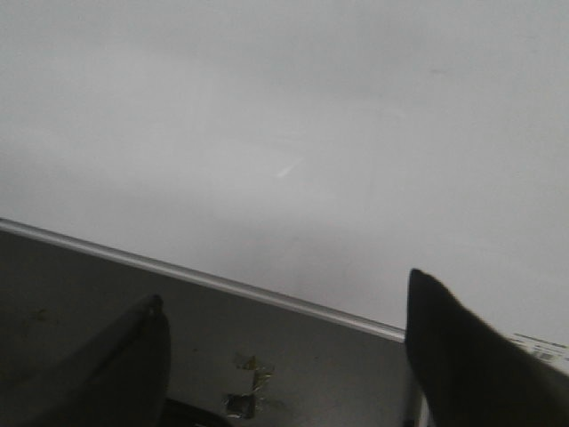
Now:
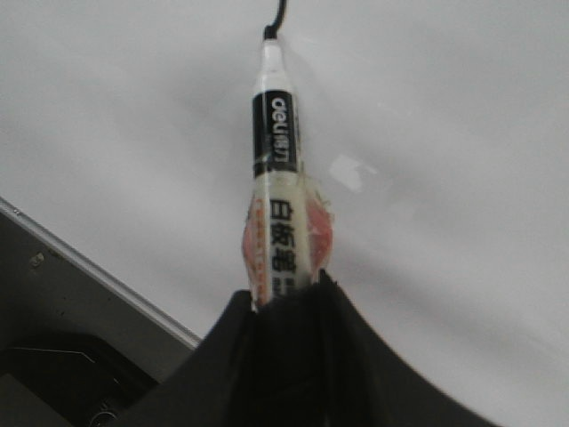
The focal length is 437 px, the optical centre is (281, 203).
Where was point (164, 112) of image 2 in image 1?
[63, 89]
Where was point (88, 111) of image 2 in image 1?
[19, 110]
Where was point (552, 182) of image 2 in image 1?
[247, 41]
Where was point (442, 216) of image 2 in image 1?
[220, 83]
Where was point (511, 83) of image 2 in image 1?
[205, 0]
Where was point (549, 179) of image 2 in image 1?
[245, 40]
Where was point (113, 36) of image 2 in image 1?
[20, 53]
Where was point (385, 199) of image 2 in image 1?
[192, 87]
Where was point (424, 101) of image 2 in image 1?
[180, 24]
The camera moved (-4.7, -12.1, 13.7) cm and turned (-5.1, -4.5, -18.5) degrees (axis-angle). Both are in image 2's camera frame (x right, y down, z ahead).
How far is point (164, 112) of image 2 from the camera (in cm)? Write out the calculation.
Match in image 1: (63, 89)
Lens distortion: small
Corrected for the turn = (63, 89) rotated by (5.1, 4.5, 18.5) degrees = (150, -7)
Shift in y = -7 − 112 = -119 px
Pixels from centre = -7 − 203 = -210 px
Depth = (focal length × move down − pixels from centre × move ahead) ÷ shift = (437 × (-12.1) − (-210) × 13.7) ÷ (-119) = (-5287.7 − (-2877)) ÷ (-119) = -2410.7 ÷ (-119) = 20.3 cm
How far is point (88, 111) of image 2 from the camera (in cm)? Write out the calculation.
Match in image 1: (19, 110)
Lens distortion: small
Corrected for the turn = (19, 110) rotated by (5.1, 4.5, 18.5) degrees = (104, 1)
Shift in y = 1 − 111 = -110 px
Pixels from centre = 1 − 203 = -202 px
Depth = (focal length × move down − pixels from centre × move ahead) ÷ shift = (437 × (-12.1) − (-202) × 13.7) ÷ (-110) = (-5287.7 − (-2767.4)) ÷ (-110) = -2520.3 ÷ (-110) = 22.9 cm
